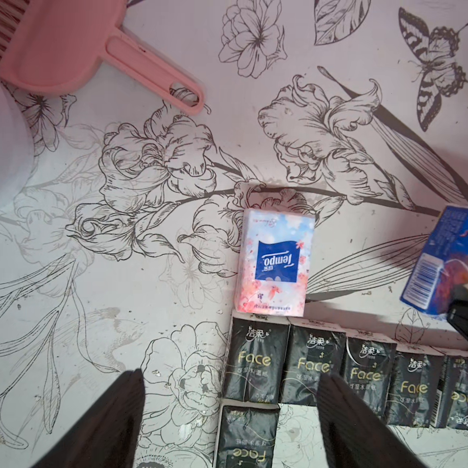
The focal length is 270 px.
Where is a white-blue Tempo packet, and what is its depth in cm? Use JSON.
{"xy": [273, 265], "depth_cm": 20.3}
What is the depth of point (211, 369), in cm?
23.2
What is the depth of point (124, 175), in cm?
21.2
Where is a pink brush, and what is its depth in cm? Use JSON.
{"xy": [77, 50], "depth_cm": 19.5}
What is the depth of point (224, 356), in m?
0.233
